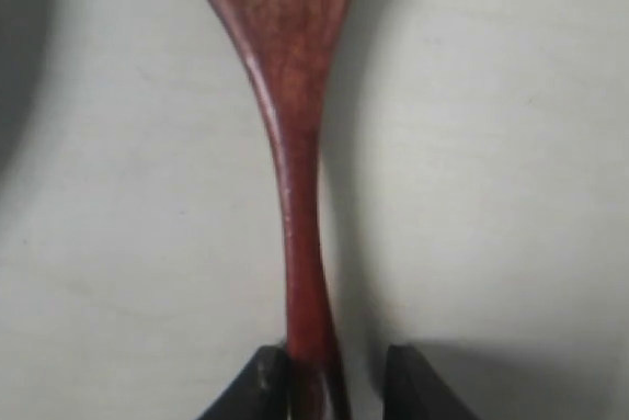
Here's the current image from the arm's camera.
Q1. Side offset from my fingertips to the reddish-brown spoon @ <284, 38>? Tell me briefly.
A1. Just about 0.9 cm left.

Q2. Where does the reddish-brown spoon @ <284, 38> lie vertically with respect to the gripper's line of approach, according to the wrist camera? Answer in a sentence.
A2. That's 7.2 cm up, gripper frame.

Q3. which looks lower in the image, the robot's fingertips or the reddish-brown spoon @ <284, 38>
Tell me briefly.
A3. In the image, the robot's fingertips appear lower than the reddish-brown spoon @ <284, 38>.

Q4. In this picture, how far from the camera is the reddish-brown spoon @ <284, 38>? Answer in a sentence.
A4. I'd estimate 9.4 cm.

